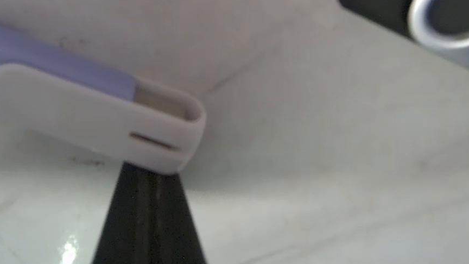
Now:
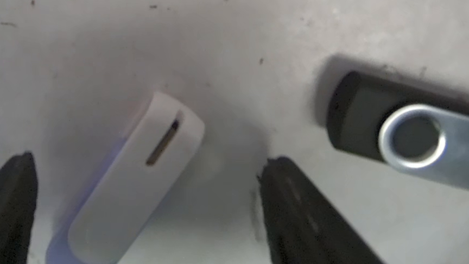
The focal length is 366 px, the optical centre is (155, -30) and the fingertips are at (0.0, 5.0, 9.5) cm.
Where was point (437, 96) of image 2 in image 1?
out of view
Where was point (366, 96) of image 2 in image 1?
out of view
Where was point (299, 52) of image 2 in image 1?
out of view
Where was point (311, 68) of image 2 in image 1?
out of view
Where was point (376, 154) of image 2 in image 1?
[400, 23]
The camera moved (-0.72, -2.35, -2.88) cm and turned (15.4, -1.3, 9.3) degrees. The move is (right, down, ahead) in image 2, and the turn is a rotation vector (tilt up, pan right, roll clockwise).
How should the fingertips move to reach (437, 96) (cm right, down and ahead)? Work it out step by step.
Match in image 1: out of view, so can't triangulate
Estimated depth: about 8.8 cm
Right of the camera = (x - centre x) * depth / focal length = (437 - 155) * 8.8 / 366 = 6.8 cm
Down from the camera = (y - centre y) * depth / focal length = (96 - (-30)) * 8.8 / 366 = 3.0 cm
Offset = (right, down, depth) - fingertips = (6.8, 3.0, 8.8) - (0.0, 5.0, 9.5) = (6.8, -2.0, -0.7) cm
Between the fingers? no
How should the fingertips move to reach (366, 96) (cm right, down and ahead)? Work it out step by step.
Match in image 1: out of view, so can't triangulate
Estimated depth: about 8.7 cm
Right of the camera: about 5.0 cm
Down from the camera: about 2.8 cm
Offset = (right, down, depth) - fingertips = (5.0, 2.8, 8.7) - (0.0, 5.0, 9.5) = (5.0, -2.2, -0.8) cm
Between the fingers? no
